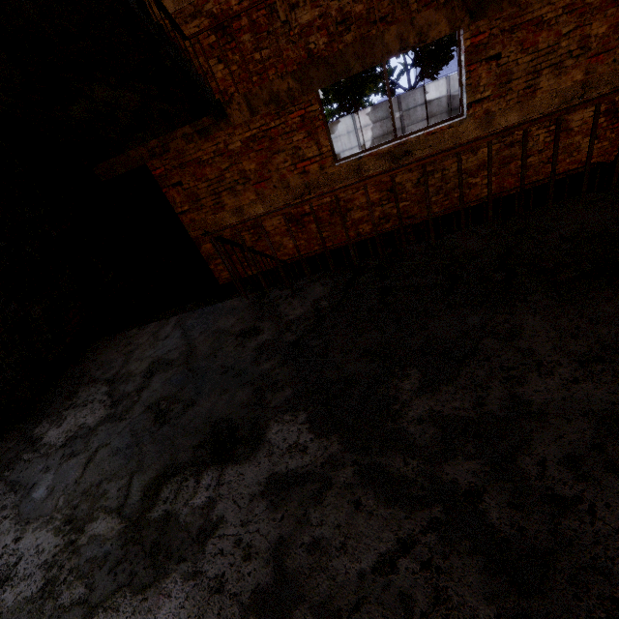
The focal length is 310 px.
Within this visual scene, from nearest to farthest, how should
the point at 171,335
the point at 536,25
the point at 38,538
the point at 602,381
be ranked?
the point at 602,381 < the point at 38,538 < the point at 171,335 < the point at 536,25

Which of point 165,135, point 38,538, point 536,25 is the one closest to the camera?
point 38,538

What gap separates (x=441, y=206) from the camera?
6.92 m

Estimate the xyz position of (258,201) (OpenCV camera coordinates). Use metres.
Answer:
(-1.13, -2.40, 6.89)

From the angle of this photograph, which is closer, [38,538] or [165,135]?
[38,538]

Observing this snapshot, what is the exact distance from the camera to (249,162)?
21.0 ft

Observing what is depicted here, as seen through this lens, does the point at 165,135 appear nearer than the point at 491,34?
Yes

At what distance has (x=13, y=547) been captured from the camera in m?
1.98

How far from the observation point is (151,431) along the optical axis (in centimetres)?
236

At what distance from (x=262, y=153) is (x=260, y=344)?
5012 millimetres

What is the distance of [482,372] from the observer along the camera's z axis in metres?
1.82

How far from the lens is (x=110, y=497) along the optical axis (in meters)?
2.02

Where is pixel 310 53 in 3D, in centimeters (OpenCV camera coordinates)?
(3, -443, 536)

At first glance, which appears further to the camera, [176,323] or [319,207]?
[319,207]

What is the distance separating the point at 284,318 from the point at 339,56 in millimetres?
3731

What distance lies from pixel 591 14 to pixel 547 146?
6.36 ft

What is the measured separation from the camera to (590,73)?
216 inches

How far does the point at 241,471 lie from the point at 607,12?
8427mm

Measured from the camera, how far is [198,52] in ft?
17.6

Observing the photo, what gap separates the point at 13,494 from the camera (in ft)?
7.69

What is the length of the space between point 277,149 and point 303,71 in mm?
2102

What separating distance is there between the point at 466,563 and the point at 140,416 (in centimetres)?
241

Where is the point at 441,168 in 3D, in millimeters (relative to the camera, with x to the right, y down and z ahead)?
(2753, -2934, 6453)
